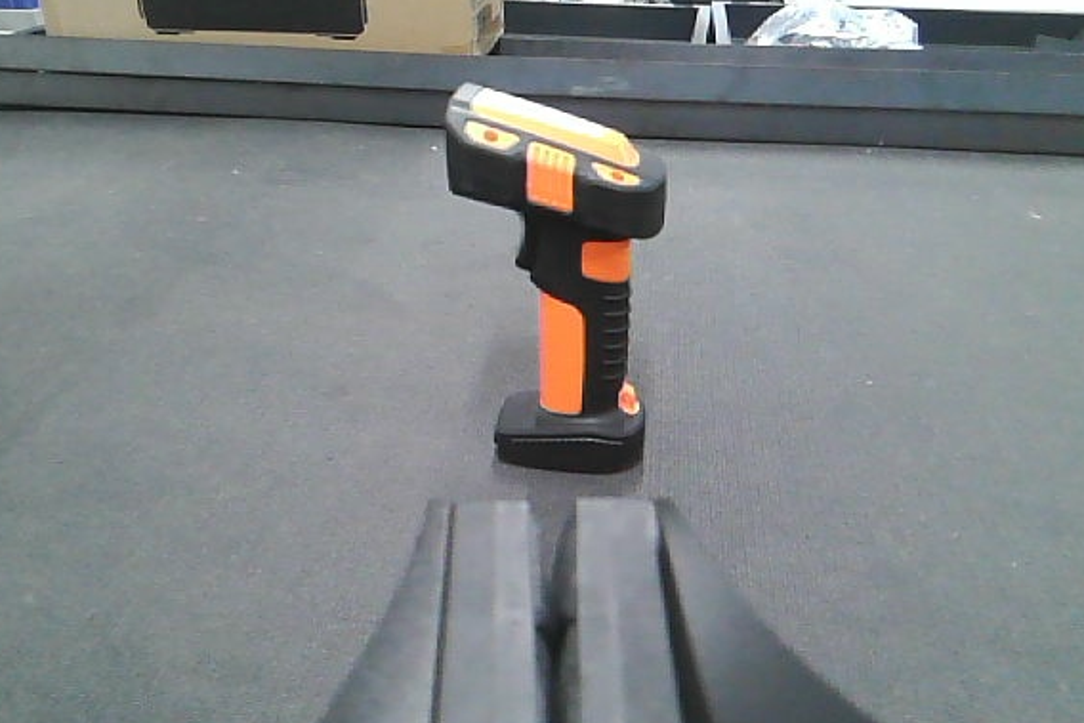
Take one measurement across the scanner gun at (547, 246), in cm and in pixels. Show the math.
Actual span: about 18.0 cm
Opposite edges: (530, 465), (559, 111)
Apparent span = sqrt((559 - 530)^2 + (465 - 111)^2) = 355 px
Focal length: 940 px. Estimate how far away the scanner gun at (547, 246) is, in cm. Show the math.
Distance from the camera = focal length * actual span / apparent span = 940 * 18.0 / 355 = 47.7 cm
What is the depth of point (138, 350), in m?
0.590
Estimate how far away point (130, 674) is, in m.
0.366
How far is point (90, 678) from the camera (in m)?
0.364
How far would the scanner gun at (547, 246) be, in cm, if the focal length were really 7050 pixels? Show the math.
Distance from the camera = focal length * actual span / apparent span = 7050 * 18.0 / 355 = 357.5 cm
